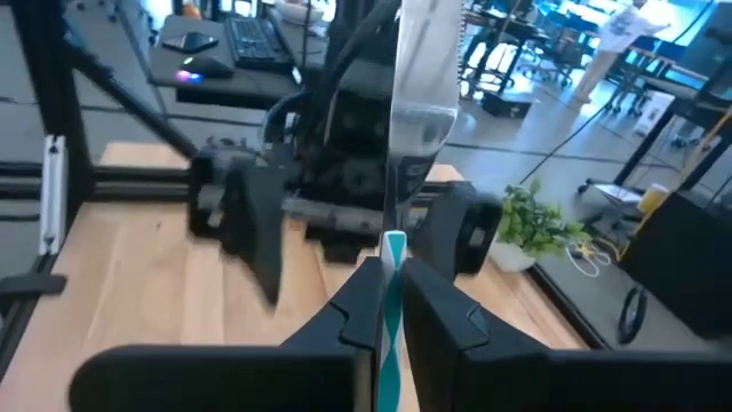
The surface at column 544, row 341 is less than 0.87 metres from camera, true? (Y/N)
Y
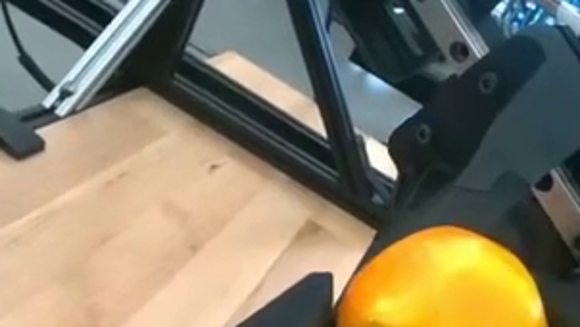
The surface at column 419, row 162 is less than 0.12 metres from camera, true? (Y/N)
N
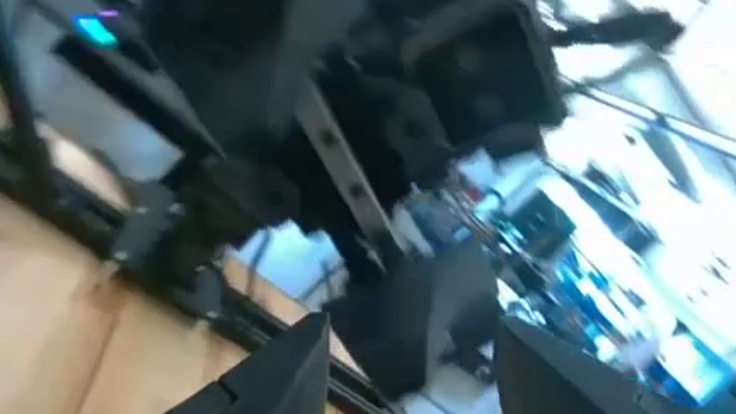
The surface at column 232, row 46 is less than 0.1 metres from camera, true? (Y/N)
N
